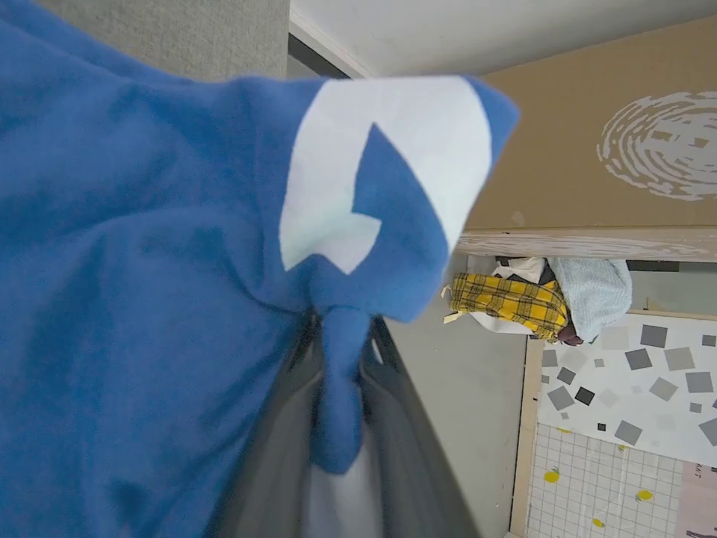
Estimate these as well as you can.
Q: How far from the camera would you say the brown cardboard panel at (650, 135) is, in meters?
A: Approx. 0.393 m.
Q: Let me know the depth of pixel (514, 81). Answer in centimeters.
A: Approx. 48.9 cm.
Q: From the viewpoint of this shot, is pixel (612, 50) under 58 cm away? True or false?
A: True.
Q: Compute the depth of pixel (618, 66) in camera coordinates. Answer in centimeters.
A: Approx. 41.4 cm.
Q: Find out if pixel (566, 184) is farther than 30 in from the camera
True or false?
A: False.
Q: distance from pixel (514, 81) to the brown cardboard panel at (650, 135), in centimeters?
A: Approx. 17.6 cm.
